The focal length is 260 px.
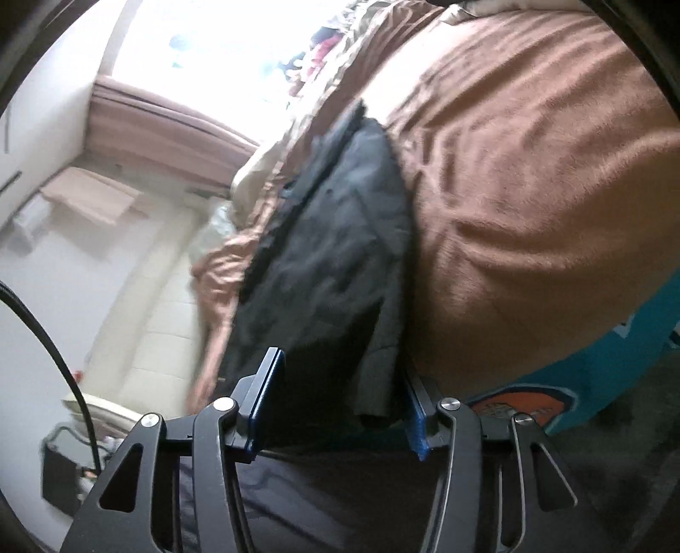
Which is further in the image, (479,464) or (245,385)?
(245,385)

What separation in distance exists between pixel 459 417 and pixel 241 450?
2.63 inches

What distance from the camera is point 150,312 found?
126.1 centimetres

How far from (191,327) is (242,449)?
145.8 centimetres

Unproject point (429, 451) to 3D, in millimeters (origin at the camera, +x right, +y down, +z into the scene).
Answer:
(28, 49, 62)

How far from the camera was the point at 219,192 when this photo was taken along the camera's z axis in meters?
1.83

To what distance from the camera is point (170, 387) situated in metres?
1.03

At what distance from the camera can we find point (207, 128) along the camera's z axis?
4.833 ft

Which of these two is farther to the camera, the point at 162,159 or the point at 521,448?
the point at 162,159

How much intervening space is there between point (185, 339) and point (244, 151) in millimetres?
1298

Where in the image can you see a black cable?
(55,349)

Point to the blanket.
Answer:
(531, 170)

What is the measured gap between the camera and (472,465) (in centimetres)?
4.8

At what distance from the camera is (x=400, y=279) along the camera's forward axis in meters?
0.12

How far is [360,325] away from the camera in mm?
122

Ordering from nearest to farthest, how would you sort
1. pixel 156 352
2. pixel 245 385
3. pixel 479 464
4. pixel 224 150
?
pixel 479 464, pixel 245 385, pixel 156 352, pixel 224 150

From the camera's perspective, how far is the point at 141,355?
42.50 inches

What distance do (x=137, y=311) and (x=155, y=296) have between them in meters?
0.16

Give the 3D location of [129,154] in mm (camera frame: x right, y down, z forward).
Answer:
(-1725, -1100, 1501)
